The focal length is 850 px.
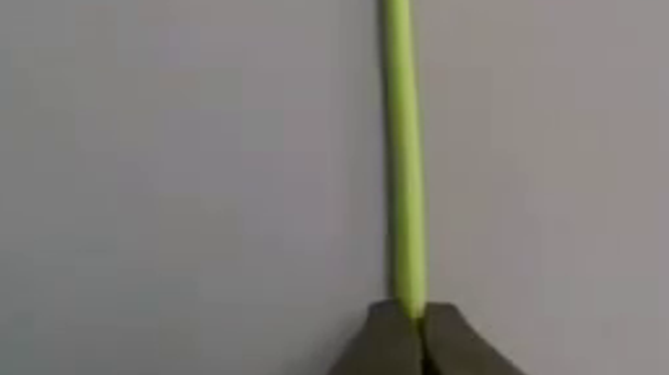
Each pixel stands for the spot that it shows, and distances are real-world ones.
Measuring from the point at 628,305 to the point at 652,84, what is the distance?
31mm

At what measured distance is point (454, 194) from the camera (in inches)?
4.01

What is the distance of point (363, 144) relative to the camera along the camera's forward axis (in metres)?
0.10

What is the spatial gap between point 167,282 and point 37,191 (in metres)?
0.02

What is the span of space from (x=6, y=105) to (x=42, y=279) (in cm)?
2.2

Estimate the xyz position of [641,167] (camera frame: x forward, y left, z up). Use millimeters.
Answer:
(107, -39, 2)

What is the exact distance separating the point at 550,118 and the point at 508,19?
0.01 meters

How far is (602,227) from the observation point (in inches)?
4.07

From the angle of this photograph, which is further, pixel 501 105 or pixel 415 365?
pixel 501 105

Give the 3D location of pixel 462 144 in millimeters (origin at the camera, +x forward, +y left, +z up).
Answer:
(104, -16, 5)

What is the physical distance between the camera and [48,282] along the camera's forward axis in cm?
9.1

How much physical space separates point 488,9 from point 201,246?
49 mm

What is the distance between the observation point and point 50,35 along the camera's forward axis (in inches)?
3.99

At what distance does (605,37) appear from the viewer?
0.11 metres

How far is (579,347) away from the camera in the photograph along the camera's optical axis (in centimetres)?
9.8

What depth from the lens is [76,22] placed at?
0.336 feet

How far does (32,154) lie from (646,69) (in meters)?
0.08

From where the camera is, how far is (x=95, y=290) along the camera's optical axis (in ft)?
0.30

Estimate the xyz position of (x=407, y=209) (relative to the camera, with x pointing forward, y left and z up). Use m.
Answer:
(0.100, -0.009, -0.003)
